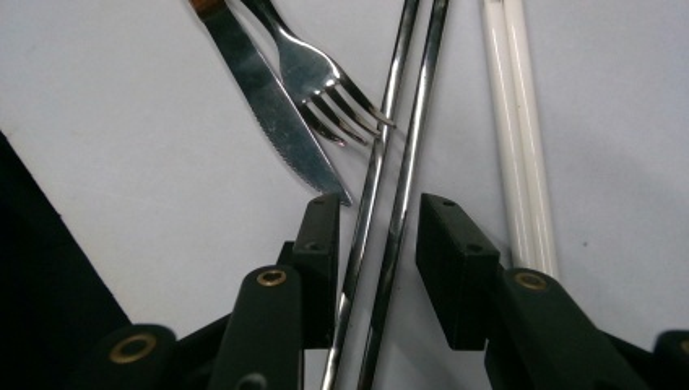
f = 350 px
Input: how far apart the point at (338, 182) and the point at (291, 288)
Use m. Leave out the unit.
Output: 0.062
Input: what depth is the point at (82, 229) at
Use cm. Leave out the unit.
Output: 13.2
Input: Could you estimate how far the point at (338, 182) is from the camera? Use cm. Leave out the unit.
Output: 12.2
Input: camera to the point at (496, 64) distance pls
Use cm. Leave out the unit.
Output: 13.1
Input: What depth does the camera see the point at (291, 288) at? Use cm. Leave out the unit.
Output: 6.4
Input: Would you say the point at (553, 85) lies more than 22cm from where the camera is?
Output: No
